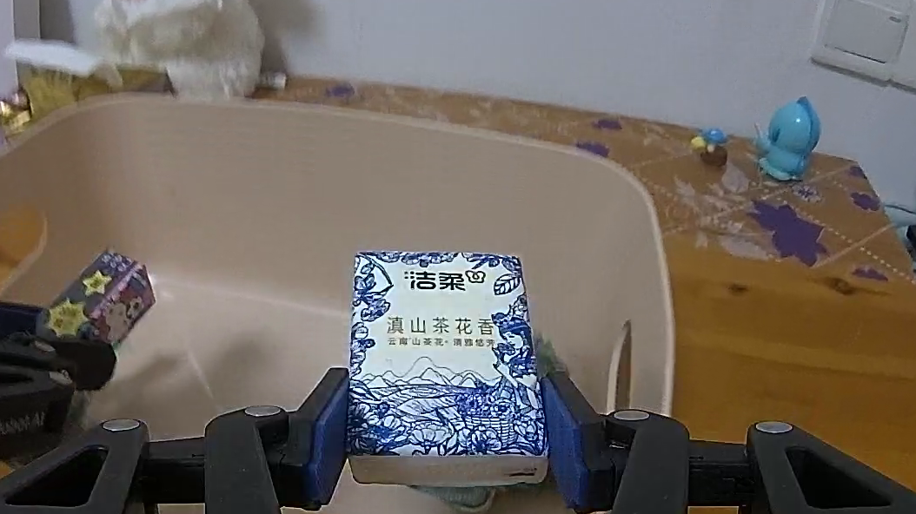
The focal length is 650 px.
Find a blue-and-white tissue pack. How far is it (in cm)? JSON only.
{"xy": [441, 370], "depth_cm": 13.9}
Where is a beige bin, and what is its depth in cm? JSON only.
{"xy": [248, 205], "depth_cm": 33.0}
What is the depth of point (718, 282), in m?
0.396
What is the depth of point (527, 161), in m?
0.279
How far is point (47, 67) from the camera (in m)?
0.423
